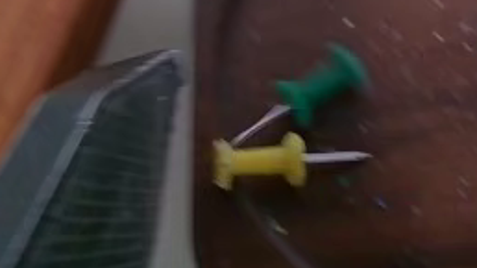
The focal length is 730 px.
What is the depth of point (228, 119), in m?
0.117
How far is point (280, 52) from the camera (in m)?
0.124
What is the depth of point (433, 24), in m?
0.128
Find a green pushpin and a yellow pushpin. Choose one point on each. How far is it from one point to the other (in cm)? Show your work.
Green pushpin: pixel (342, 74), depth ≈ 12.1 cm
Yellow pushpin: pixel (289, 158), depth ≈ 11.2 cm
Difference in the image plane ≈ 1.5 cm
Depth difference = 12.1 - 11.2 = 0.9 cm
Straight-line distance = √(difference in the image plane² + depth difference²) = √(1.5² + 0.9²) = 1.7 cm
